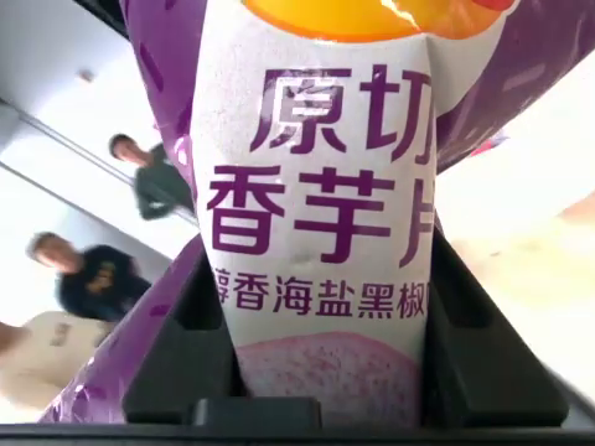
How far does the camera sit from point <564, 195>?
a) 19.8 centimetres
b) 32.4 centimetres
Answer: b
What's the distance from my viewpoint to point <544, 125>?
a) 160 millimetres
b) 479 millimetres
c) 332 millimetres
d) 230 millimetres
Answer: c
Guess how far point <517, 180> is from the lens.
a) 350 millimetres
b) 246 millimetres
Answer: a
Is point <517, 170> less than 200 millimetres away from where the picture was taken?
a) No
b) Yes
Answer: a
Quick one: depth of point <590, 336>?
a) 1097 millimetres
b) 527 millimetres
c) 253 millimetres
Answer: c
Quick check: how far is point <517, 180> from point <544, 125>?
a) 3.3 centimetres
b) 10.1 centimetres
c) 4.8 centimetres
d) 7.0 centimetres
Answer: c
